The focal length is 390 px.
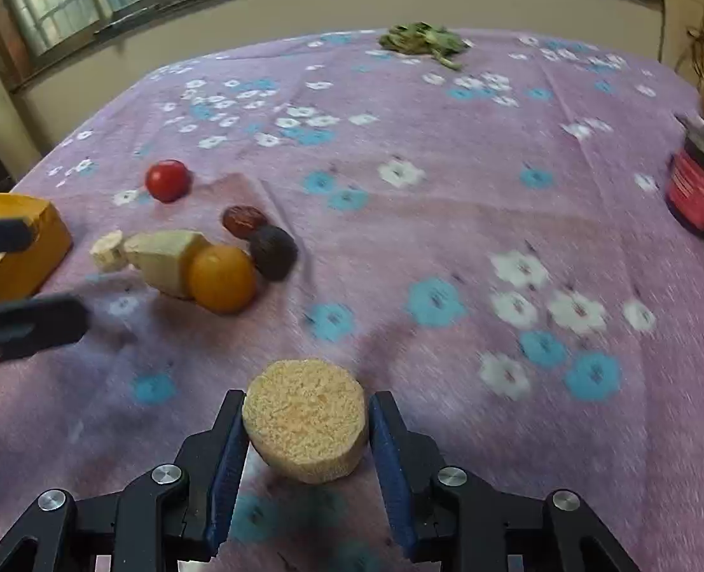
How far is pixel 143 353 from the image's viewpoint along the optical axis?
6.68 inches

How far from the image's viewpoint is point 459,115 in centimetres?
28.4

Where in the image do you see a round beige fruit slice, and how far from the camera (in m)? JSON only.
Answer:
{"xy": [305, 418], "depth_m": 0.102}

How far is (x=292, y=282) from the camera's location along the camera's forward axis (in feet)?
0.609

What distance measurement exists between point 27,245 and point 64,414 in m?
0.090

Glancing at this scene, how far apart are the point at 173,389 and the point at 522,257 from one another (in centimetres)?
17.5

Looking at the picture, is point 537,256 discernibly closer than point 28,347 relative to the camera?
No

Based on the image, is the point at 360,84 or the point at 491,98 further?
the point at 360,84

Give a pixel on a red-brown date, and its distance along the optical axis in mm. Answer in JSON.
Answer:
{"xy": [243, 219], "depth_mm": 205}

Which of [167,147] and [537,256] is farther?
[167,147]

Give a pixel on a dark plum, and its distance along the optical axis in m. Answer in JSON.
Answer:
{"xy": [273, 252], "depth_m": 0.180}

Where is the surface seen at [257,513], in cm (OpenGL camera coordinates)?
(-3.1, -8.0, -11.8)

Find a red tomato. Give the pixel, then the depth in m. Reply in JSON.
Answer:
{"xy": [166, 179], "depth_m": 0.245}

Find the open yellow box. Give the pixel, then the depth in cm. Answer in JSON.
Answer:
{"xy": [3, 251], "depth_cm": 13.7}

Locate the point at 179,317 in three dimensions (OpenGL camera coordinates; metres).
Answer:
(-0.085, -0.016, -0.181)

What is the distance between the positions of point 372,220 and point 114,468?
176mm

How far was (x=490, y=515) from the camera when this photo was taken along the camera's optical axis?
0.065 metres

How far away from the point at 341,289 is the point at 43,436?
17.2cm

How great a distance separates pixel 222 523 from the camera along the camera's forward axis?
0.229 ft

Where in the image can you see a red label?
(703, 188)

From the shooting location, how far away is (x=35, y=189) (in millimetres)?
354

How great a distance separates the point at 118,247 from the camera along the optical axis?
0.213 meters

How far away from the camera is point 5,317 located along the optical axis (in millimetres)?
83
